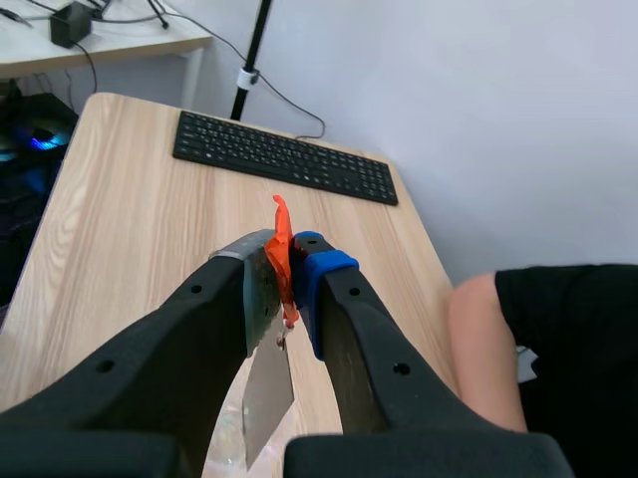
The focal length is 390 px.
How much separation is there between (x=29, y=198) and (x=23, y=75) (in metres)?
0.60

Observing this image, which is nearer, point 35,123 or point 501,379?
point 501,379

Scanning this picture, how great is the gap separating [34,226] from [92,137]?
681mm

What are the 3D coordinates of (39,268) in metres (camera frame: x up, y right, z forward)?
(-0.034, -0.306, 0.413)

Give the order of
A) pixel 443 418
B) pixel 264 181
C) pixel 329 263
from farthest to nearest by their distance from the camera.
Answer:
pixel 264 181 > pixel 329 263 > pixel 443 418

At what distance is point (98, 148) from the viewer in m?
0.56

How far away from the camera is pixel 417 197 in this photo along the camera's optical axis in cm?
87.9

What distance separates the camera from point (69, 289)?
0.41 meters

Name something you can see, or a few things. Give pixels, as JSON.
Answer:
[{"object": "orange tag", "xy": [281, 234]}]

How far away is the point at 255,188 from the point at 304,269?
542 millimetres

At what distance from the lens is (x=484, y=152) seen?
764 mm

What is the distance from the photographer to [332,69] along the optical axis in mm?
829

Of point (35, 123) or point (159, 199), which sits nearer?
point (159, 199)

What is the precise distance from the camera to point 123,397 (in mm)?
59

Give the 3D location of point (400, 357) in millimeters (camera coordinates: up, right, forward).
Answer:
(-21, 13, 69)

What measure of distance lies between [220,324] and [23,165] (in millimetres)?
965

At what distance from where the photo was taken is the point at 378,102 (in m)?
0.82

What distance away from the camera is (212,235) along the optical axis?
537mm
